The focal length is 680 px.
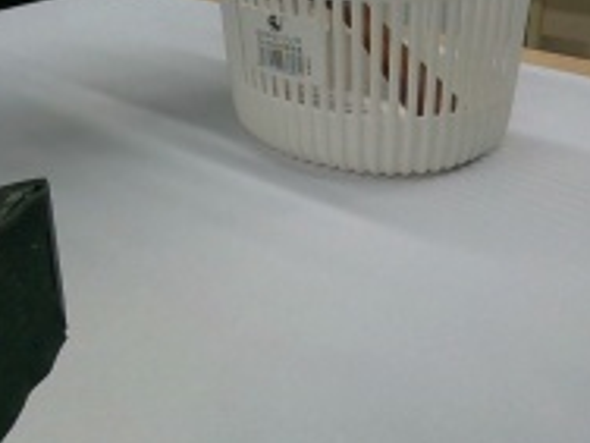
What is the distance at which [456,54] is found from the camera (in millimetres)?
283

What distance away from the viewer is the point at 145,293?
24.7 cm

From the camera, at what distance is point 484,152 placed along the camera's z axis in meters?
0.325

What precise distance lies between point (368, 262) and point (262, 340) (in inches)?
2.22

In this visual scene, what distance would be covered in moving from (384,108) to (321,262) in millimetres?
77

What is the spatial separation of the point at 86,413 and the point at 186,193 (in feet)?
0.416

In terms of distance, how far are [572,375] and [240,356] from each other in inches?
3.98

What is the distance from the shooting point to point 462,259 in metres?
0.259

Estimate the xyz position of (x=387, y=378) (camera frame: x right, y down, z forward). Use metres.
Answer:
(0.028, 0.047, 0.209)

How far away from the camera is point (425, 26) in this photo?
10.73 inches

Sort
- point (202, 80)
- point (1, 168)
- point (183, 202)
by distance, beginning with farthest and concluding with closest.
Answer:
point (202, 80)
point (1, 168)
point (183, 202)

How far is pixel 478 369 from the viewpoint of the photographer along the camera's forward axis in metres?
0.209

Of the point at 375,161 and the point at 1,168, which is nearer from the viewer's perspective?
the point at 375,161

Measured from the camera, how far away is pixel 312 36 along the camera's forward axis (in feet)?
0.924

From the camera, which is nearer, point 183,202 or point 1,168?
point 183,202

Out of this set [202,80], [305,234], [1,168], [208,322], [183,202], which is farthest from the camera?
[202,80]

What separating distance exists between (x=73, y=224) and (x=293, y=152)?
10.4 centimetres

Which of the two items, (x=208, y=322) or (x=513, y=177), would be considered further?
(x=513, y=177)

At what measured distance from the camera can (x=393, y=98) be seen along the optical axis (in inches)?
11.40

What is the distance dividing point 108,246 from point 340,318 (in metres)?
0.101

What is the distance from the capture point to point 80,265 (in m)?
0.264

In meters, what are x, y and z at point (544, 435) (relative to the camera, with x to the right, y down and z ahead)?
(0.068, 0.057, 0.187)

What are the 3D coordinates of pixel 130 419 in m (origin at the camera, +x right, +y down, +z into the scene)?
(-0.046, 0.055, 0.199)
